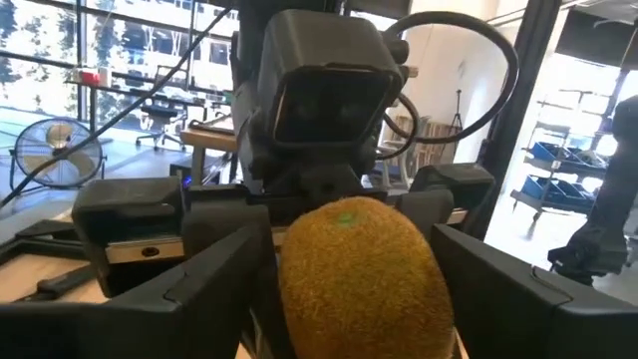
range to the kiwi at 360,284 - 8.0cm
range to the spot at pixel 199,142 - 171.4cm
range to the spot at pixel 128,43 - 356.7cm
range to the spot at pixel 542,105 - 391.2cm
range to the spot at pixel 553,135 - 390.8cm
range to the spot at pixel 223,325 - 7.5cm
